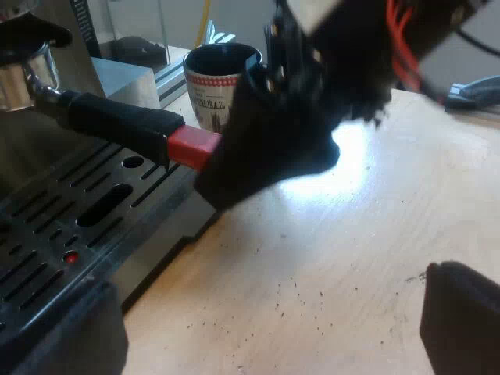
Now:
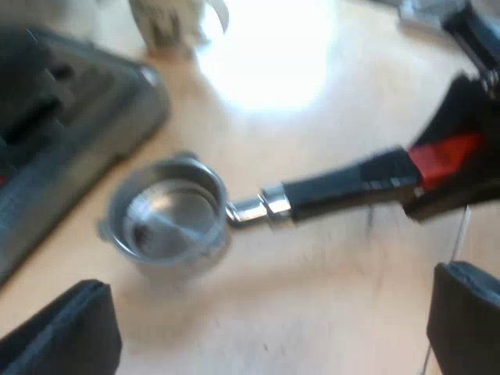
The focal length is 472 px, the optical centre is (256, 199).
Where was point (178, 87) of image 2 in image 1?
hidden
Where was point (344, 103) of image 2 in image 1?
[401, 186]
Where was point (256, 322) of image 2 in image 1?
out of view
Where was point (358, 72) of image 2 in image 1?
[411, 158]
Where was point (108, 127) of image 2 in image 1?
[174, 212]
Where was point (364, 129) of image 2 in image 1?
[425, 209]
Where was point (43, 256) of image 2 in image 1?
hidden
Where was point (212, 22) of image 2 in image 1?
hidden
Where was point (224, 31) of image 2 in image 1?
hidden
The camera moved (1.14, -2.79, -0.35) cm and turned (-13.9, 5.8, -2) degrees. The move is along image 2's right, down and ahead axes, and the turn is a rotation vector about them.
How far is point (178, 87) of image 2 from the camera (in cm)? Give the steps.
Same point in image 1: hidden, so can't triangulate
Depth by eye: about 47.0 cm
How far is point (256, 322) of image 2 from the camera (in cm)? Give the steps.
Same point in image 1: out of view, so can't triangulate
Depth by eye: about 32.4 cm
